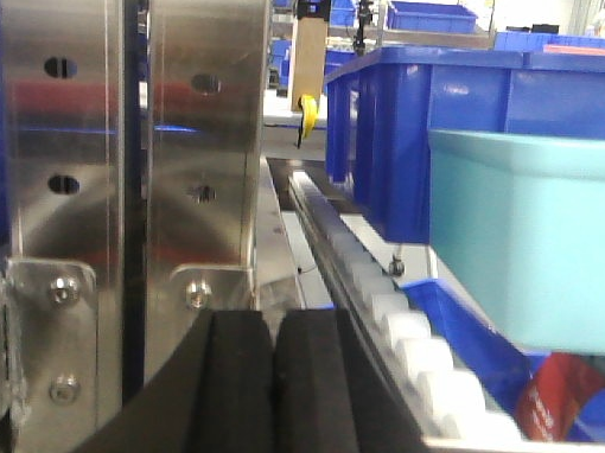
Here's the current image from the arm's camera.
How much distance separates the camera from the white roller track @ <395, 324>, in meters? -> Relative to the camera, the white roller track @ <395, 324> sits at a depth of 0.359 m.
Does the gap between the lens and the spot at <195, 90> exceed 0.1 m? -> yes
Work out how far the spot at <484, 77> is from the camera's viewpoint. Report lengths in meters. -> The distance between the lens and the spot at <484, 77> is 0.501 m.
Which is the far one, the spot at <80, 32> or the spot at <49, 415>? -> Comparing how far the spot at <80, 32> and the spot at <49, 415> are from the camera, the farther is the spot at <49, 415>.
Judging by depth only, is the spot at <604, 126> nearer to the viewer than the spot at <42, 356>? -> no
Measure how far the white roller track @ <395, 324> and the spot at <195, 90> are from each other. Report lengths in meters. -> As the crow flies, the white roller track @ <395, 324> to the spot at <195, 90> is 0.191 m.
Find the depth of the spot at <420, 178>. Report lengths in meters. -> The range from the camera to the spot at <420, 178> is 0.521 m.
